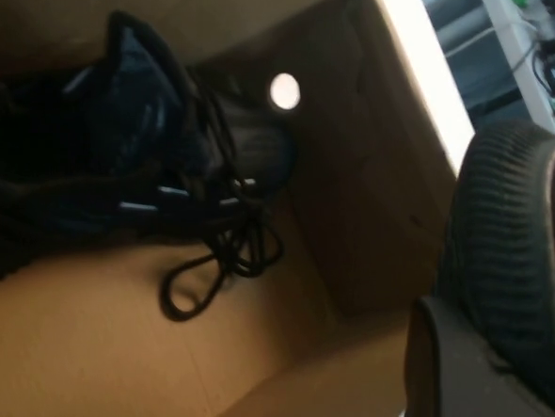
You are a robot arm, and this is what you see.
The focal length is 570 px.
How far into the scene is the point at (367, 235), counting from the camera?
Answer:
15.8 inches
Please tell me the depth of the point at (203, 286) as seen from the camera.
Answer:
13.3 inches
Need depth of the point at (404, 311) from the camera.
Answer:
15.5 inches
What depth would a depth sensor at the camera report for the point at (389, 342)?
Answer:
13.3 inches
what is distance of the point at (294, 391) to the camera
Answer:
12.4 inches
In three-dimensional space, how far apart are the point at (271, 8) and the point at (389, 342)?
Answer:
8.3 inches
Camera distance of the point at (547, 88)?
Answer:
47.9 inches
